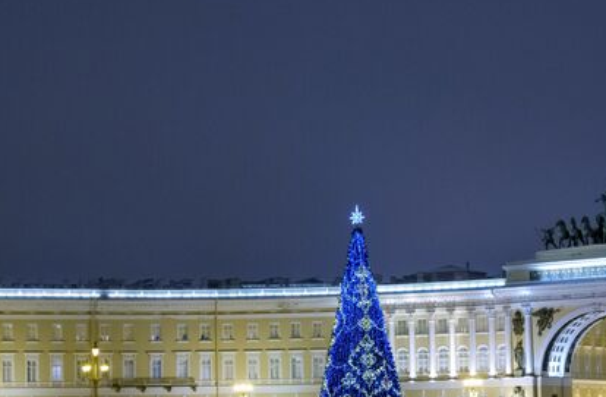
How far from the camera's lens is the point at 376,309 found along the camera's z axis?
7422cm

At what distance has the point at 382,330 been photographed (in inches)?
2912

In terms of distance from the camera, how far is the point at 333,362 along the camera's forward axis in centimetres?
7418

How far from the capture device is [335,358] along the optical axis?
243ft

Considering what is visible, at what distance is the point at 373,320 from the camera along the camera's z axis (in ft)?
243
